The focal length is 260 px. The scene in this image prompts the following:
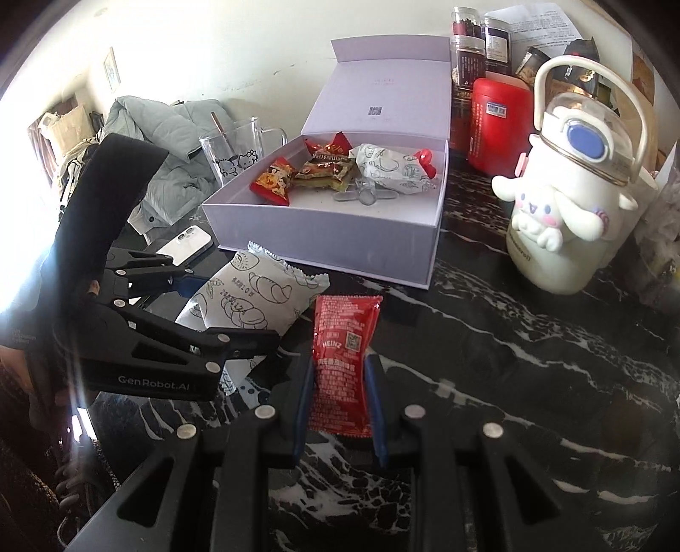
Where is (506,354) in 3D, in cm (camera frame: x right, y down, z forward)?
(11.9, 4.2, 15.3)

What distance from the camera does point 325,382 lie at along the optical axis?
119mm

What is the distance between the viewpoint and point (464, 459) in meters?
0.06

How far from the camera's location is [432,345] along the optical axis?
16.9 cm

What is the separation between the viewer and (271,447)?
2.60 inches

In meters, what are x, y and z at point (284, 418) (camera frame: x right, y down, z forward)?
(-0.017, 0.040, 0.077)

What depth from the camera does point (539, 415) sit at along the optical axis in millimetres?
120

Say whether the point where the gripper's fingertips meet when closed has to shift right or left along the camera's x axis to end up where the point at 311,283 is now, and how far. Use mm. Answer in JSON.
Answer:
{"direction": "left", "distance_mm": 20}

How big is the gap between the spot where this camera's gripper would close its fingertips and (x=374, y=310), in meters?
0.04

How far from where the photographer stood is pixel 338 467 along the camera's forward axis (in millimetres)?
125

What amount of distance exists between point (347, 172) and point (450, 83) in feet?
0.85

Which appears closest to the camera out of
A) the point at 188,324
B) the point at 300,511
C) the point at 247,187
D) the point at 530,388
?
the point at 300,511

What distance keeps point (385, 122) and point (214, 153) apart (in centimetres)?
23.9

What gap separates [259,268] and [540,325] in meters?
0.22

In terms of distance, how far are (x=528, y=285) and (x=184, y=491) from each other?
260 millimetres

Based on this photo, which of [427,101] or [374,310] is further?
[427,101]

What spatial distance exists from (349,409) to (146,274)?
0.502ft

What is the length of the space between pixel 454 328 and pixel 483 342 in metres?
0.02

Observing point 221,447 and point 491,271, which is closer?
point 221,447

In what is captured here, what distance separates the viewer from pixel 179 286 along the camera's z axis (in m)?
0.17

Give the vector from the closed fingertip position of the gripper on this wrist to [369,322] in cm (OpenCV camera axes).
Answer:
(1.6, -2.2, 0.8)

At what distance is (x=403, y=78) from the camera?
1.037 feet

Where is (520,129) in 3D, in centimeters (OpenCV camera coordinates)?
(25.5, -23.0, 24.1)

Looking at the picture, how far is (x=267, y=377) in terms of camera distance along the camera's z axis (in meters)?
0.17

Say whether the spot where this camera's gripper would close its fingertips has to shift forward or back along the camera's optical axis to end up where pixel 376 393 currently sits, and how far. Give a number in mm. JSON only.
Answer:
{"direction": "back", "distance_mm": 40}

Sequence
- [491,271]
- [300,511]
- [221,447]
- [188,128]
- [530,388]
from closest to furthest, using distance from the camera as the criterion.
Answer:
[221,447] → [300,511] → [530,388] → [491,271] → [188,128]

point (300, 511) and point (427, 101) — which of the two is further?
point (427, 101)
